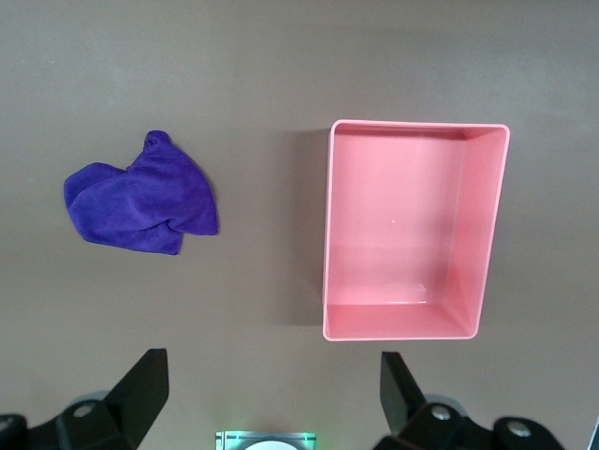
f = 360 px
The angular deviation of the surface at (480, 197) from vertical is 1°.
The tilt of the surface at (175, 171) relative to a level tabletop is 26°.
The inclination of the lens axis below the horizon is 75°.
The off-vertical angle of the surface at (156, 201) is 86°.
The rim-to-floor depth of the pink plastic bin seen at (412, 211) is 3.6 inches.
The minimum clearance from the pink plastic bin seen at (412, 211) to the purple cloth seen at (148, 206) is 6.6 inches.
